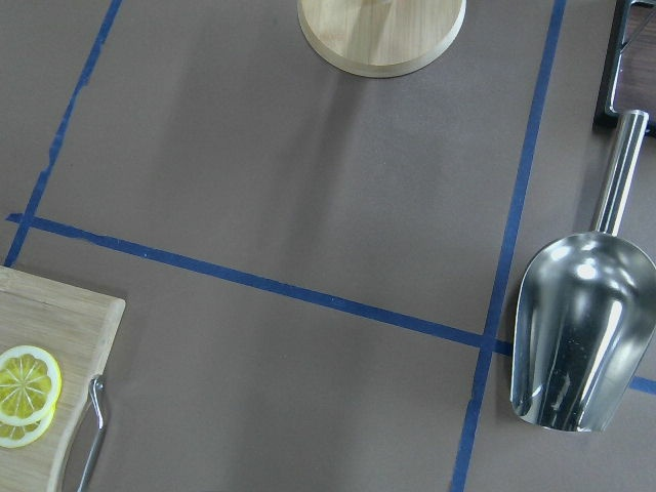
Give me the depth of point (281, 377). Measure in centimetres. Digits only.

37.0

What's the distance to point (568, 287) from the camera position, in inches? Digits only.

13.3

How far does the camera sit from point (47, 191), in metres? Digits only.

0.412

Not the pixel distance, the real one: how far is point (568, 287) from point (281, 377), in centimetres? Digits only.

22.3

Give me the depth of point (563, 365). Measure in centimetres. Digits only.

33.8

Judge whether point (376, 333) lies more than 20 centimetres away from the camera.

yes

